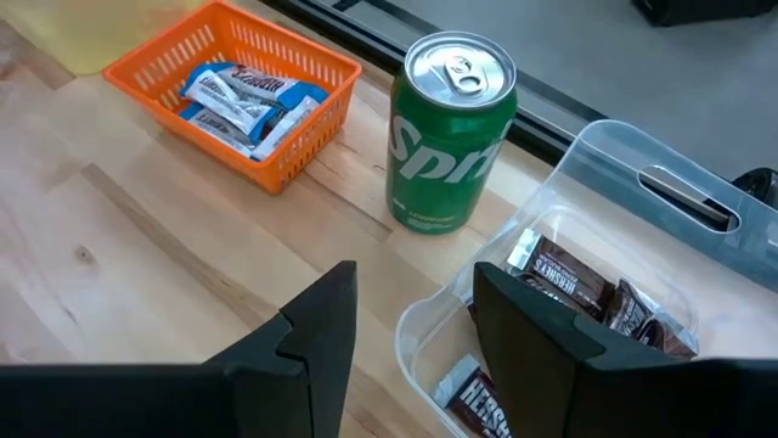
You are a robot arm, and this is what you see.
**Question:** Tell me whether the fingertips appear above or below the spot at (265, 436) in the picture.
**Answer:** In the picture, the fingertips are above the spot at (265, 436).

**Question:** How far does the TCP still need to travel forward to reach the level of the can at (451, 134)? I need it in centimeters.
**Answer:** It's 9.4 centimeters.

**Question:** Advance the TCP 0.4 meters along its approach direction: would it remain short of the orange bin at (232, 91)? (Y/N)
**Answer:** N

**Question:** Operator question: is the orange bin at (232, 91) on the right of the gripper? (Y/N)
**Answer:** N

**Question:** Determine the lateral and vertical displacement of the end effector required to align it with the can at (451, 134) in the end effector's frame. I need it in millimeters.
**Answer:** The gripper should go 19 millimeters to the right and 26 millimeters up.

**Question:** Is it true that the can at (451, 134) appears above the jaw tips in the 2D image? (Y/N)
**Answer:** Y.

